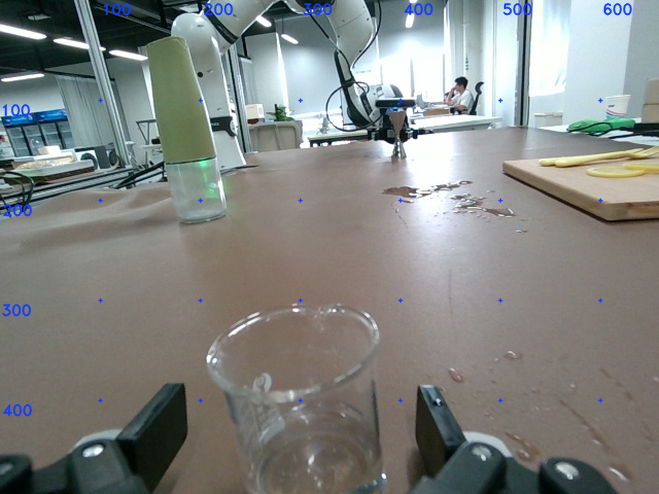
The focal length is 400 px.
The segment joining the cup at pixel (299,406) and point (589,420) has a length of 113mm.
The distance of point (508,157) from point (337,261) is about 636mm.
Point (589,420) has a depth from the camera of 148mm.
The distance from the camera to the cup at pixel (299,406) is 169mm.
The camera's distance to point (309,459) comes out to 144mm.
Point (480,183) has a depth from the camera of 597mm.
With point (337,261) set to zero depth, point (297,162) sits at 850mm.
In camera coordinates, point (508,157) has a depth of 824mm.
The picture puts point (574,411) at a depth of 153mm.
